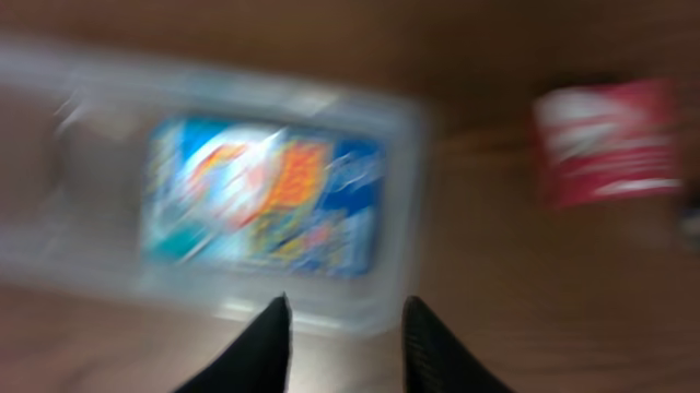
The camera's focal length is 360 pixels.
[request] How far past the fingertips, in the pointing direction, is the packet located at (x=263, y=197)? [centimeters] Number only.
[reply] 17.7
[request] Is the gripper currently to the right of the packet located at (x=263, y=197), so that it must move left? Return a boolean.
[reply] true
